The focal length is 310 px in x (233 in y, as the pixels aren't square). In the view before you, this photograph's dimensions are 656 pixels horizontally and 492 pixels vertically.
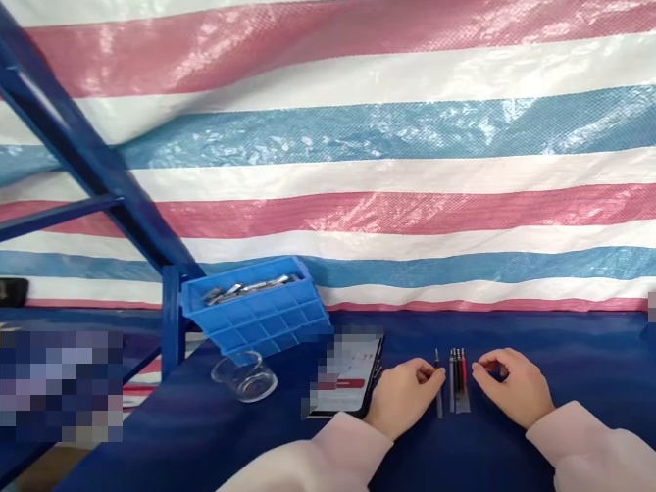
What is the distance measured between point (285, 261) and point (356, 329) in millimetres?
181

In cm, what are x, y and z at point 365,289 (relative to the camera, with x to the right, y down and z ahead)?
(6.2, 9.6, 53.3)

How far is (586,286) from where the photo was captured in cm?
40.2

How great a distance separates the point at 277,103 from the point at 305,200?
5.74 inches

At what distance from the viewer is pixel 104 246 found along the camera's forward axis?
26.38 inches

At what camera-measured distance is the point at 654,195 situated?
0.29 meters

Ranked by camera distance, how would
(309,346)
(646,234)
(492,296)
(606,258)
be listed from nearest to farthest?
(646,234) → (606,258) → (492,296) → (309,346)

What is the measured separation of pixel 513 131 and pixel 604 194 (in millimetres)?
157

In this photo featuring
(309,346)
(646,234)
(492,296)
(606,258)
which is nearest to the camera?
(646,234)

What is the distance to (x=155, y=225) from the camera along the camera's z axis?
0.54m

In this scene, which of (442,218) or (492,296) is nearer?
(442,218)

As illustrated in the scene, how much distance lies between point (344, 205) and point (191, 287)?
256 millimetres

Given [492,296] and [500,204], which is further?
[492,296]

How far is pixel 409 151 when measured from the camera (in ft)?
1.21

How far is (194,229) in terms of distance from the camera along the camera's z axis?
0.54 metres

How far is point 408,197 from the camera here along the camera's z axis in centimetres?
39.7

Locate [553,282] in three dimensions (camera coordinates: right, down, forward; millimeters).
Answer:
(350, 78, 417)

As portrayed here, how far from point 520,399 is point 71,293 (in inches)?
35.27

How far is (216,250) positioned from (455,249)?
36.2 centimetres

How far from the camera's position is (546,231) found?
1.179 ft

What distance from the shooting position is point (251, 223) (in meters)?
0.50

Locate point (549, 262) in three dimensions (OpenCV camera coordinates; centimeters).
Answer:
(32.6, 3.2, 40.0)

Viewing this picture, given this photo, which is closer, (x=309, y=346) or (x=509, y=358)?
(x=509, y=358)
